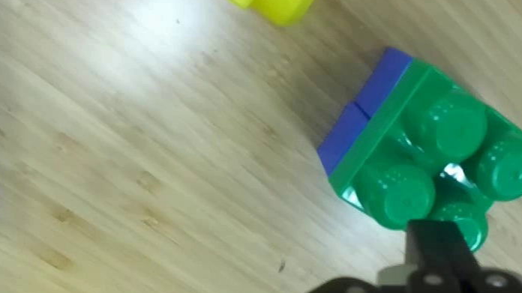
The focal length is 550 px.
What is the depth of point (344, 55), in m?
0.261
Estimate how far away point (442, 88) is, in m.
0.201
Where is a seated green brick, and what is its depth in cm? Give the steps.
Position in the image: (442, 159)
Endpoints: (397, 228), (486, 105)
Size in pixels = sqrt((486 - 397)**2 + (228 - 105)**2) = 152 px
True size ~ 5.6 cm
Distance from the camera = focal length * true size / size in pixels = 550 * 5.6 / 152 = 20.3 cm
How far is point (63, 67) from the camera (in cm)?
24.5
